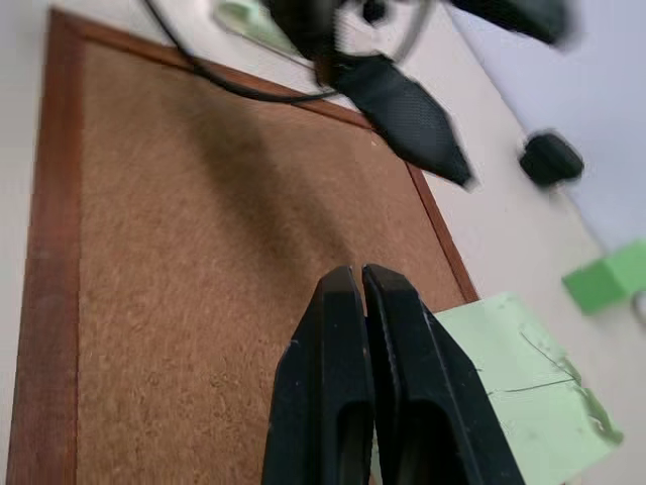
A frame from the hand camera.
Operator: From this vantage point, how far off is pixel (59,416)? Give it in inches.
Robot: 5.1
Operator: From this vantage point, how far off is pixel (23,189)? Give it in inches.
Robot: 6.5
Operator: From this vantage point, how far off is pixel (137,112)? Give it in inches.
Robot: 8.7
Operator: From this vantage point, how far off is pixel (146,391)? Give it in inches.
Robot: 5.9
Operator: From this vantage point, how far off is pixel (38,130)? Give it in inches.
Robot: 7.1
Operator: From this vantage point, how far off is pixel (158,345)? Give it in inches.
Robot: 6.4
